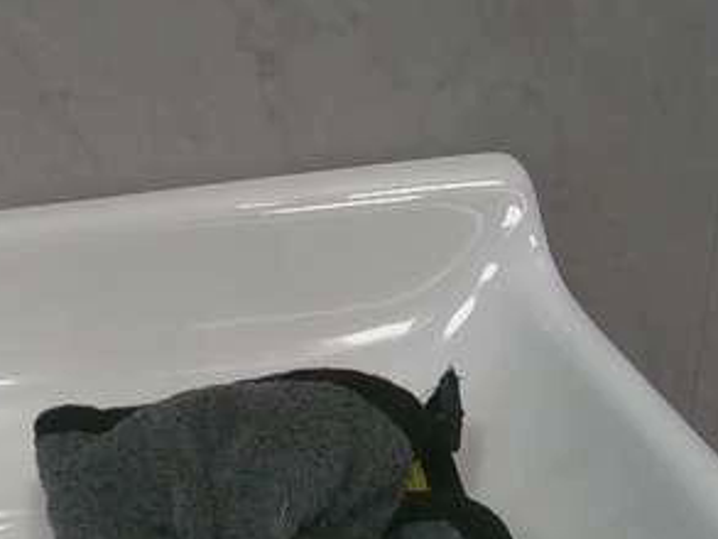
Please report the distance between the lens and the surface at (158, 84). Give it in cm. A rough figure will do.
28 centimeters
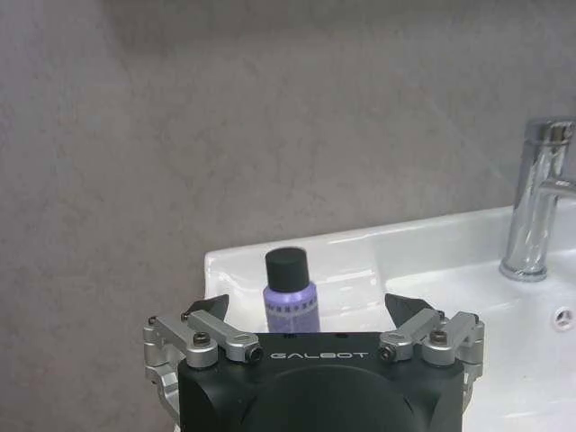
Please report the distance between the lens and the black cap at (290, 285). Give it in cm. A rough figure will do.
25 centimeters
